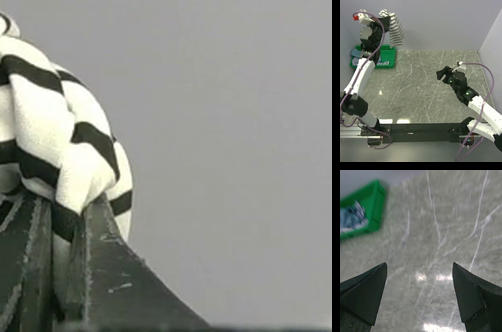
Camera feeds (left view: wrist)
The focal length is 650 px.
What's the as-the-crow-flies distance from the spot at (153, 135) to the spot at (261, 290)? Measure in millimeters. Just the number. 329
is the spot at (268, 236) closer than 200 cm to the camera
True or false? True
